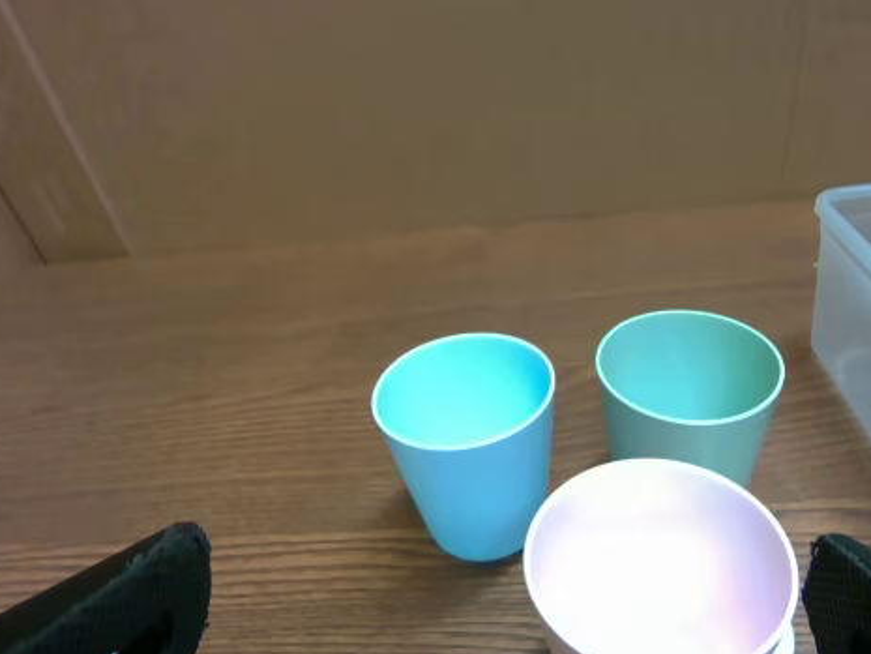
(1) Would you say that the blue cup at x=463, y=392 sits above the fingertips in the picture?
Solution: Yes
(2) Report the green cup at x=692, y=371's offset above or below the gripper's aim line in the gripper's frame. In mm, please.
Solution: Down by 71 millimetres
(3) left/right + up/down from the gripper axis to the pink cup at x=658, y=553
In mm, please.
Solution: Right by 53 millimetres, down by 94 millimetres
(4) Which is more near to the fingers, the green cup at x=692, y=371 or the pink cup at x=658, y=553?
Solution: The pink cup
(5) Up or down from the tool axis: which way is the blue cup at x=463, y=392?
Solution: Down
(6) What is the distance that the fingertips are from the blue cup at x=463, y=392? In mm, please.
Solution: 196 millimetres
